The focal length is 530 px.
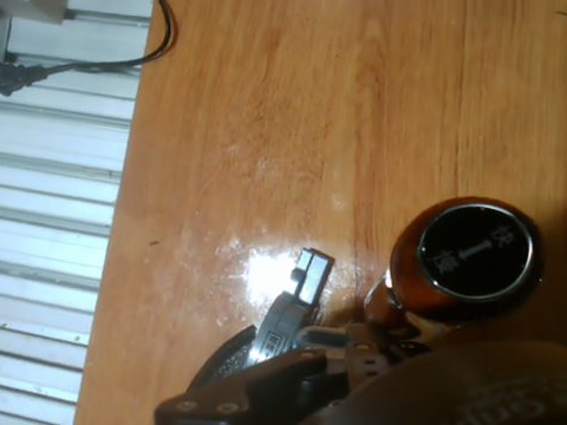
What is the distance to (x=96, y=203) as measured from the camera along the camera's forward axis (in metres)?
0.443

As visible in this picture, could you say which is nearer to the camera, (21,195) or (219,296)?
(219,296)

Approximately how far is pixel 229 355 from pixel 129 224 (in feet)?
0.444

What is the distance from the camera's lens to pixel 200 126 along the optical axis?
43.8 centimetres

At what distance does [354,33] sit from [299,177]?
0.124 m

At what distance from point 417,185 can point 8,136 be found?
1.135ft

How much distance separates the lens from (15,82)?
45.4cm

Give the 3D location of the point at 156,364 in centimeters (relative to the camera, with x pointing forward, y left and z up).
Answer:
(42.0, 10.0, -12.0)

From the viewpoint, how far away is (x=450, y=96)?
416 millimetres

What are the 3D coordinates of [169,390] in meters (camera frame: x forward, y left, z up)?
(0.417, 0.089, -0.139)

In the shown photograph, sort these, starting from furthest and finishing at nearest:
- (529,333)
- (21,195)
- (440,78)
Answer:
(21,195) → (440,78) → (529,333)

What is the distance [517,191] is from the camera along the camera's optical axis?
40.2 cm

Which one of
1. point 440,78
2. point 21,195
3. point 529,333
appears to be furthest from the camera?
point 21,195

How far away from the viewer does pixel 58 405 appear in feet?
1.405

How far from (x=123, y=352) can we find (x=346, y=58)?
29.5cm

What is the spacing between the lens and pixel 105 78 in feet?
1.492

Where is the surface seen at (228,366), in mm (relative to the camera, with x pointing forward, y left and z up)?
(395, 41, -114)

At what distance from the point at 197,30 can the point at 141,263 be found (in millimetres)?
200

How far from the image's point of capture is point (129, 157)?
1.450 feet

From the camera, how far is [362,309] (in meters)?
0.403

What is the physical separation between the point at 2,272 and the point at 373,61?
0.351m

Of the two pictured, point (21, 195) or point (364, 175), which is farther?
point (21, 195)
